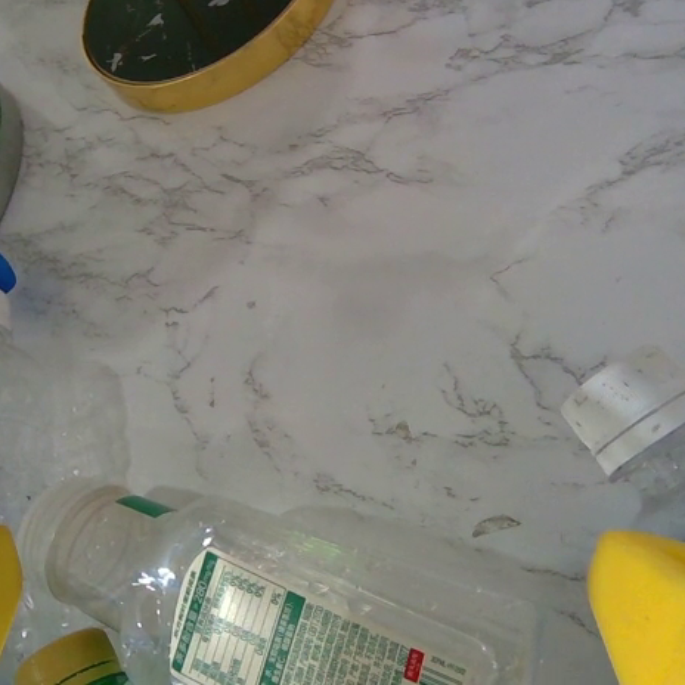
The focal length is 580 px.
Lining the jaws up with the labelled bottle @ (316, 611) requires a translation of 0 cm right and 4 cm down.
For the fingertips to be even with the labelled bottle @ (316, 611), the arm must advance 3 cm.
